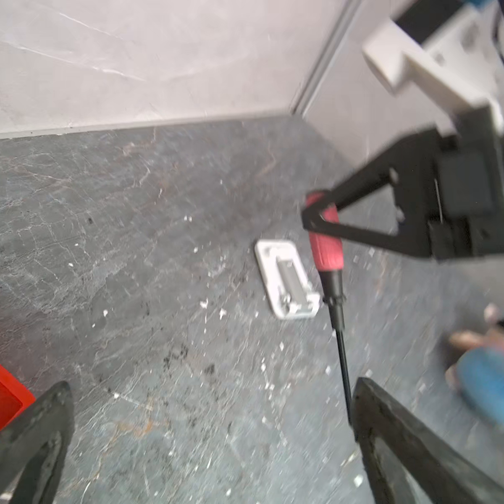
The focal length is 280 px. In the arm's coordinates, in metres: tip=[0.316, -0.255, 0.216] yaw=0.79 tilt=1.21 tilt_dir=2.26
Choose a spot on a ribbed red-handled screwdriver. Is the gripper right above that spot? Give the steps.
Ribbed red-handled screwdriver: at (327, 245)
Going straight down, the gripper lands at: (148, 469)
Offset right in the picture: about 0.096 m
Offset up in the picture: about 0.108 m
Picture right, in the arm's axes = (cos(yaw), sin(yaw)) = (cos(0.79), sin(0.79)) = (0.704, 0.710)
Picture up, in the arm's axes = (-sin(yaw), cos(yaw)) = (-0.710, 0.704)
Move = offset right * picture right + offset up * picture up = 0.096 * (0.704, 0.710) + 0.108 * (-0.710, 0.704) = (-0.009, 0.144) m
Target = tip + move = (0.316, -0.255) + (-0.009, 0.144) = (0.307, -0.111) m
Distance to move = sqrt((-0.009)^2 + 0.144^2) = 0.144 m
Lined up (within 0.02 m)? 0.144 >= 0.02, so no
